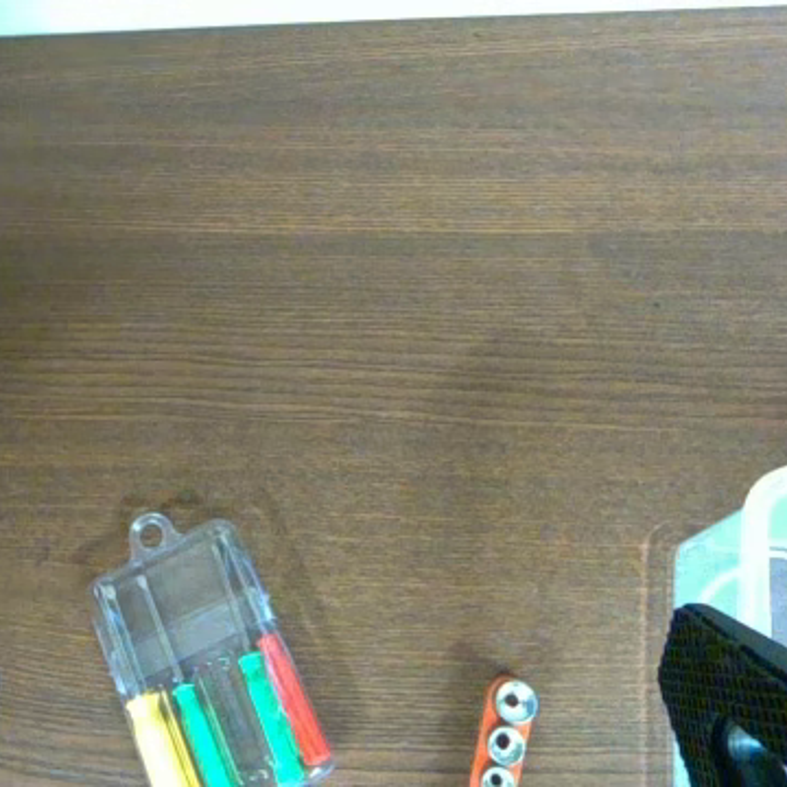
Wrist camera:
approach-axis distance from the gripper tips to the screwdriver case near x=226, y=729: 0.134 m
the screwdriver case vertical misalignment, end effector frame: 0.183 m down
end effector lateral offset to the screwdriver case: 0.044 m left
